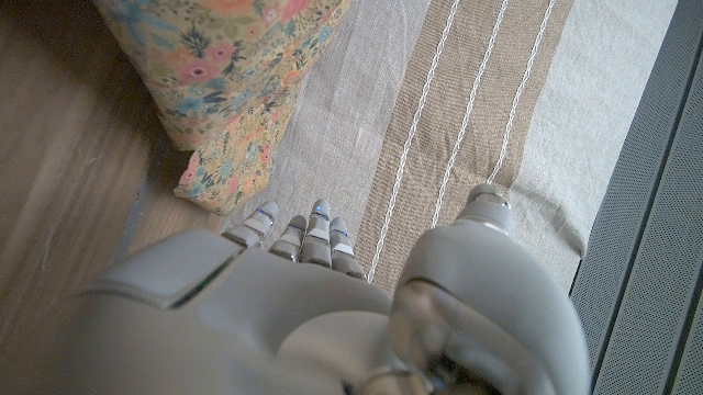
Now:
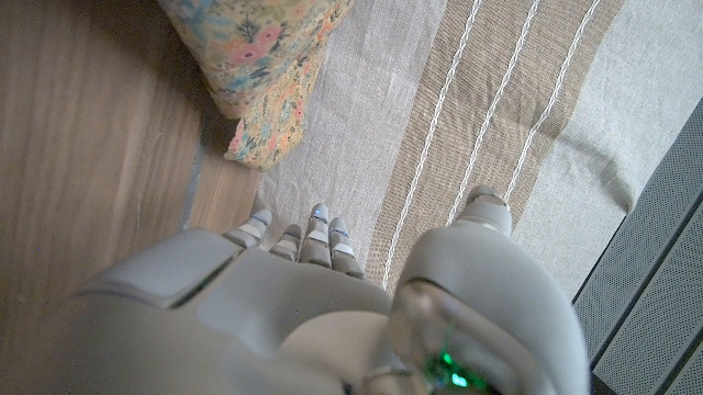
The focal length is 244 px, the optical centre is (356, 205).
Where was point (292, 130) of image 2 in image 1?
[258, 173]
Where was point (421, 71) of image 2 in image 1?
[386, 126]
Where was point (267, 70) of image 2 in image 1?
[223, 96]
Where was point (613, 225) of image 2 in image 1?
[571, 269]
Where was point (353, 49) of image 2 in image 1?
[323, 105]
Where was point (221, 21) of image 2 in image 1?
[162, 24]
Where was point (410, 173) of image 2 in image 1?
[379, 220]
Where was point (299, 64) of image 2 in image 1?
[266, 108]
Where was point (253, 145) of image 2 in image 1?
[210, 182]
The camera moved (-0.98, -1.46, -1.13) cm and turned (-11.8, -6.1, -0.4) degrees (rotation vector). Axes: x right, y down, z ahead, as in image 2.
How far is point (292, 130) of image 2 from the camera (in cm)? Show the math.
In image 1: (258, 173)
Lens distortion: small
Without the rotation = (258, 173) rotated by (11.8, 6.1, 0.4) degrees = (284, 121)
Parallax in y = 121 - 130 = -9 px, too small to triangulate
Estimated depth ~ 38.0 cm
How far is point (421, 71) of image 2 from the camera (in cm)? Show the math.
In image 1: (386, 126)
Lens distortion: small, but non-square pixels can throw off triangulation
Estimated depth ~ 48.3 cm
